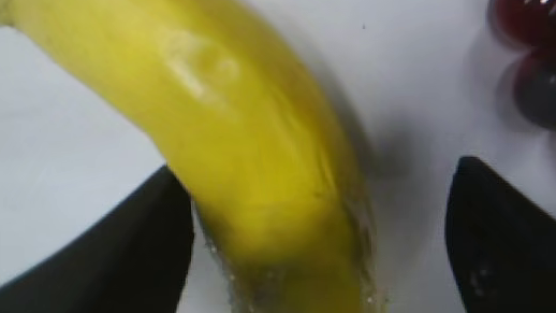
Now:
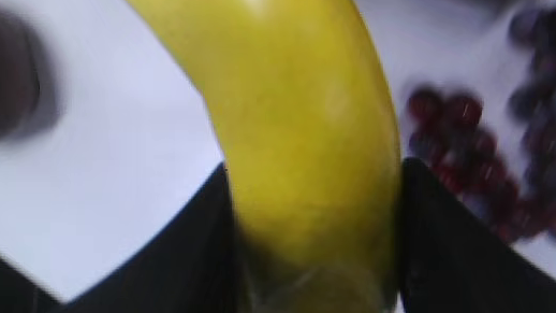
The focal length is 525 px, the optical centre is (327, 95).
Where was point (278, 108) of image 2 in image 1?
moved
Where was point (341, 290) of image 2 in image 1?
moved
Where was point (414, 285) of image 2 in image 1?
on the gripper
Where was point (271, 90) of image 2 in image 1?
moved
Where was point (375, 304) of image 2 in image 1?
on the gripper
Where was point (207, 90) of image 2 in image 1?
moved
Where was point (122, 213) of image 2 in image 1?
out of view
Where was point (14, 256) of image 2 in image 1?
out of view
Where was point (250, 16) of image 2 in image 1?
moved
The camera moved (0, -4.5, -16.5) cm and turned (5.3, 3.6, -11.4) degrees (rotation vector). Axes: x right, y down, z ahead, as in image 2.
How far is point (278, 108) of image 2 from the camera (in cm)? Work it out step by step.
Match in image 1: it moved, so can't triangulate
Estimated depth: about 8.7 cm
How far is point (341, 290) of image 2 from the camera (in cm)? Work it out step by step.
Match in image 1: it moved, so can't triangulate
Estimated depth: about 9.8 cm
